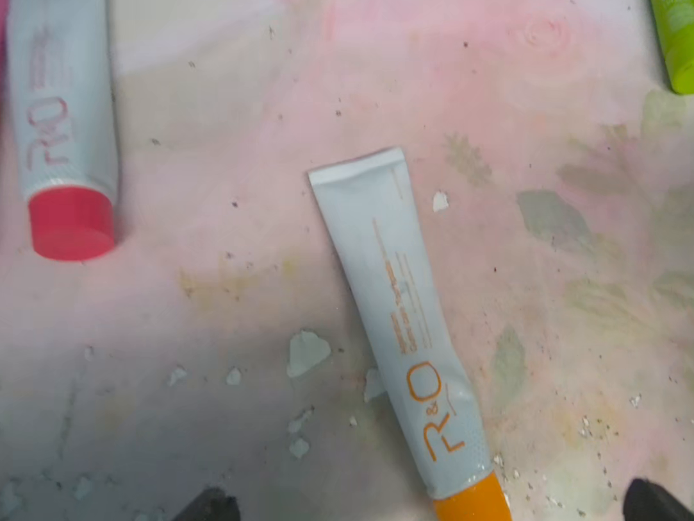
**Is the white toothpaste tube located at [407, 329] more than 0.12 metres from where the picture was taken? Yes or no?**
yes

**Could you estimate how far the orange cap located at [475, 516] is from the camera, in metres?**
0.166 metres

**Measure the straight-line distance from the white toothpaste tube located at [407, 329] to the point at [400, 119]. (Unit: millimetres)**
111 millimetres

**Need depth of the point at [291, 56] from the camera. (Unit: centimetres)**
25.1 centimetres

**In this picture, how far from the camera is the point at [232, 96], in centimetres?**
24.3 centimetres

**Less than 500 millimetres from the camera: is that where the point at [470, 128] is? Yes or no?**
yes

